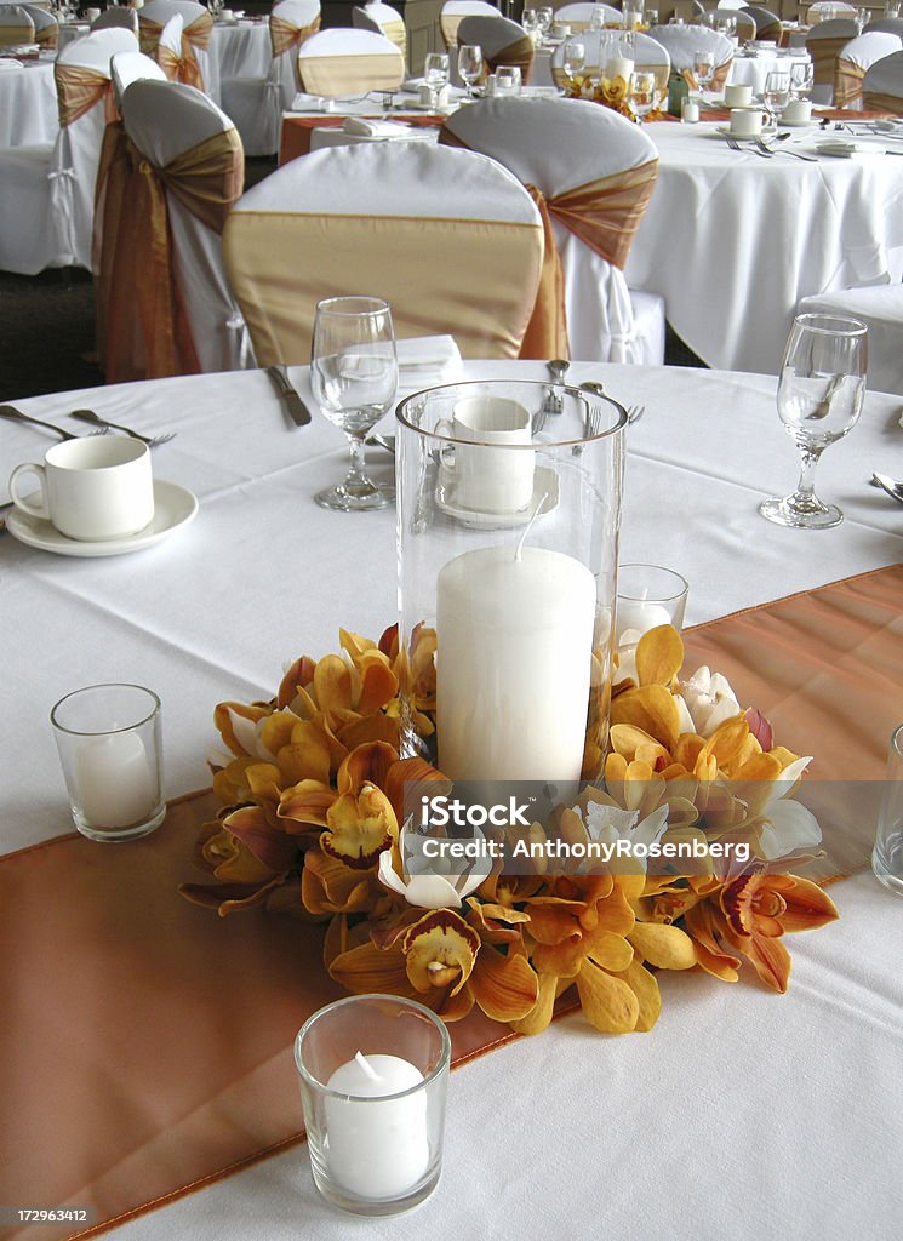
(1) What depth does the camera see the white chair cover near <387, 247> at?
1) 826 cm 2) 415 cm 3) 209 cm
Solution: 3
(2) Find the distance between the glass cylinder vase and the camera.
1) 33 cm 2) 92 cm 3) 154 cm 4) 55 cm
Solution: 2
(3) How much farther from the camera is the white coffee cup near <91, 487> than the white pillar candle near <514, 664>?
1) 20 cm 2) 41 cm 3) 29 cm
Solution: 2
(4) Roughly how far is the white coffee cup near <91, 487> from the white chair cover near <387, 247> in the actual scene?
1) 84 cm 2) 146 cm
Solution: 1
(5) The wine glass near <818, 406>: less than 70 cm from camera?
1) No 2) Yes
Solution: 1
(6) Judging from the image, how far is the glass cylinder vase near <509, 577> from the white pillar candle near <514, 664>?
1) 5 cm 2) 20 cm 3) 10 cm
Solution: 1
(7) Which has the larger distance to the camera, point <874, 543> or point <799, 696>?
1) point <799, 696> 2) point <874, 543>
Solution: 2
